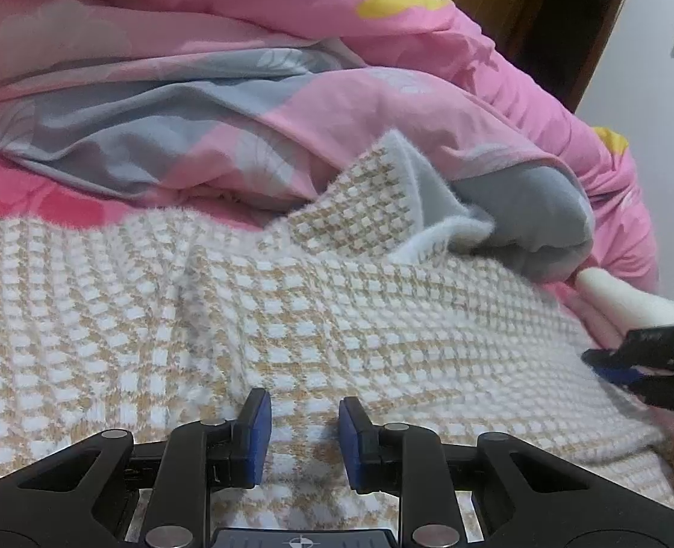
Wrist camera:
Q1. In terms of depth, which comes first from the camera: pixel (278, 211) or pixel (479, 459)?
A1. pixel (479, 459)

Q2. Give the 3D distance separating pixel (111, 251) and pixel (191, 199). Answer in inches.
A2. 4.0 inches

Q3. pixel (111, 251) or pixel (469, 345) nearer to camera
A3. pixel (111, 251)

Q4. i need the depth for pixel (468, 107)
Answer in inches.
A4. 14.1 inches

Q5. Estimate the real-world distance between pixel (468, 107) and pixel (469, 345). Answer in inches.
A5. 8.7 inches

